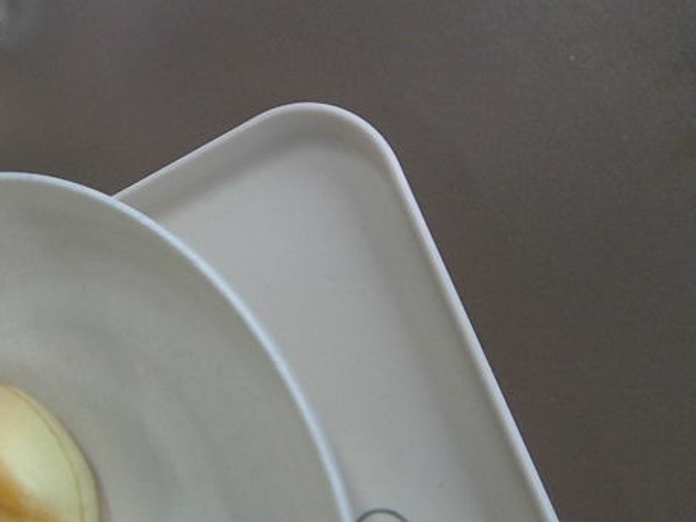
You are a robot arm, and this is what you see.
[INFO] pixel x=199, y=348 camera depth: 0.190 meters
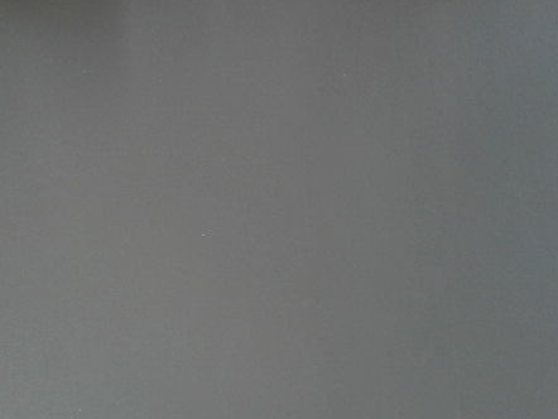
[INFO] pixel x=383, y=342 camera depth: 0.346 meters
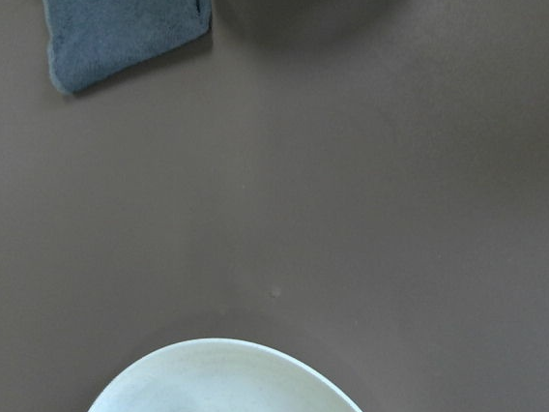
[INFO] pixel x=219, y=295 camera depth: 0.277 meters
